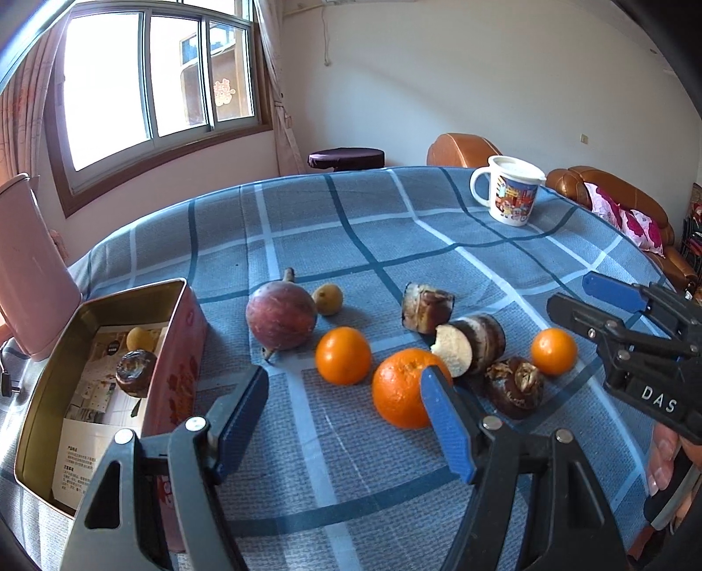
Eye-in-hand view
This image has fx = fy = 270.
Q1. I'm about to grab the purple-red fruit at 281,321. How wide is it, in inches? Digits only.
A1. 1.9

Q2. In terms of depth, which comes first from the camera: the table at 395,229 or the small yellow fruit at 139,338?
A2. small yellow fruit

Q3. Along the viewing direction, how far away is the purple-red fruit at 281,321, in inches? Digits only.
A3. 6.5

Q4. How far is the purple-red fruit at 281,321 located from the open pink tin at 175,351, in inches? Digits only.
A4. 3.0

